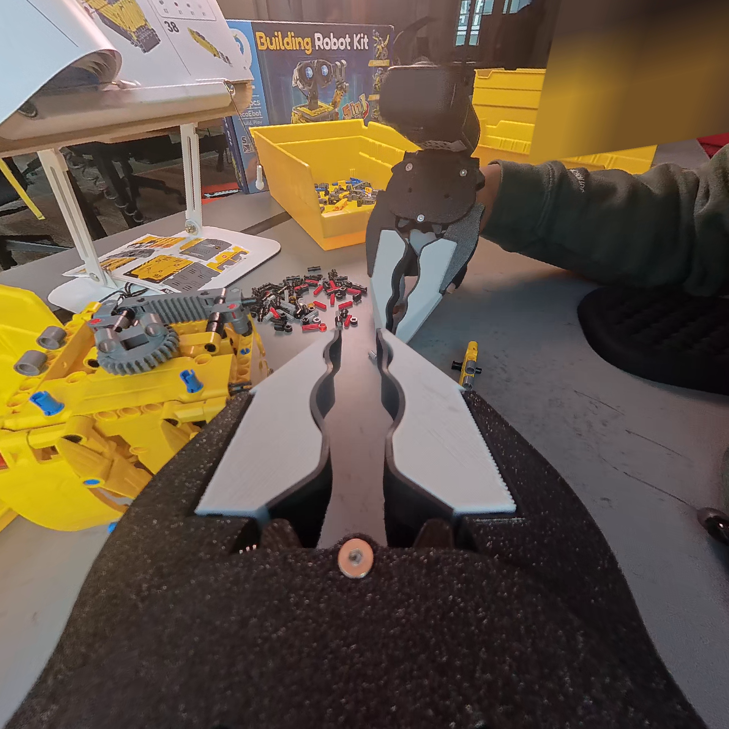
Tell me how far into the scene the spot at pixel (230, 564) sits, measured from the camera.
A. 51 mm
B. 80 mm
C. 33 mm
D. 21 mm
A. 51 mm
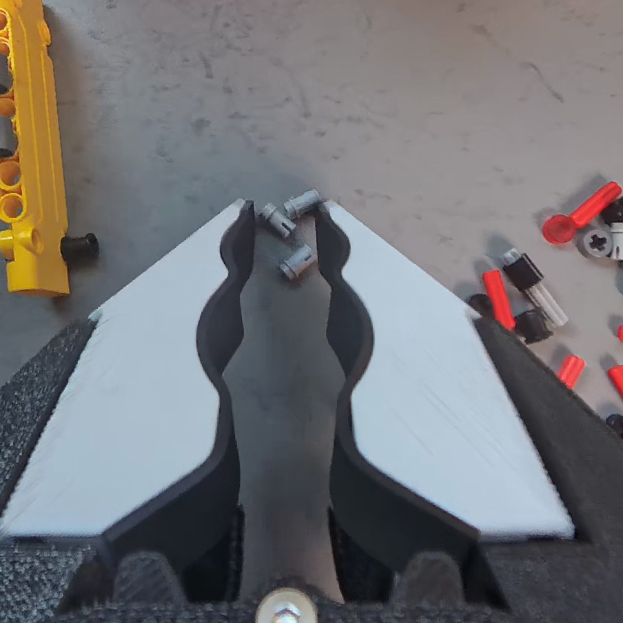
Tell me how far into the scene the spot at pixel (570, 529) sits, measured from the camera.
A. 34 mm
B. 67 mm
B. 67 mm
